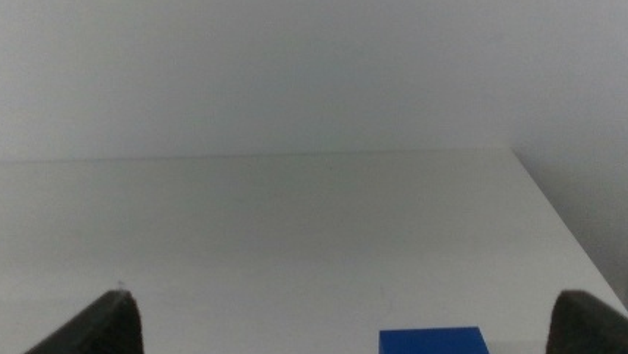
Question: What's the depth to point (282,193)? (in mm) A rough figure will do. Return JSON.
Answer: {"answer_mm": 592}

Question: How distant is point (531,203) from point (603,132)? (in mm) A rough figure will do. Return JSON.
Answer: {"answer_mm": 148}

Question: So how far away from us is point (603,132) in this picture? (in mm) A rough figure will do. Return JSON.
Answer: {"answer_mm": 661}

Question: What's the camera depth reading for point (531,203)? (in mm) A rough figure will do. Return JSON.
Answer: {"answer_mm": 573}

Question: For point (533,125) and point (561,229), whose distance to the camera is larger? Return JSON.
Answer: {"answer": "point (533,125)"}

